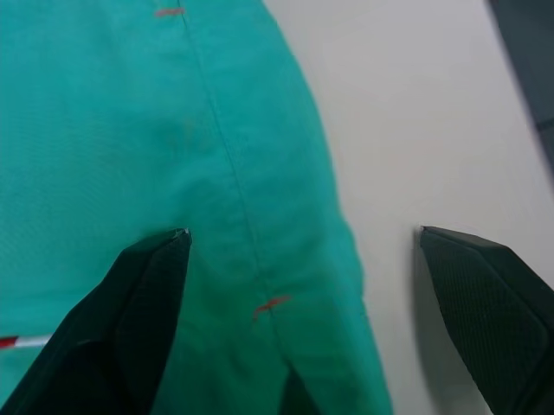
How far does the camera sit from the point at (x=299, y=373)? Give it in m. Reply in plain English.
The z-distance from the camera to the point at (x=299, y=373) is 0.088 meters.
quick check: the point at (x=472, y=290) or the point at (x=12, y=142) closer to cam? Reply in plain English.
In this photo, of the point at (x=472, y=290) and the point at (x=12, y=142), the one closer to the camera is the point at (x=472, y=290).
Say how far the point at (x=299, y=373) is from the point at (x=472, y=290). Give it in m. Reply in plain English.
The distance of the point at (x=299, y=373) from the point at (x=472, y=290) is about 0.047 meters.
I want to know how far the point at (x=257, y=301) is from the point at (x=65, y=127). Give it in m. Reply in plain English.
The distance separating the point at (x=257, y=301) and the point at (x=65, y=127) is roughly 0.076 meters.
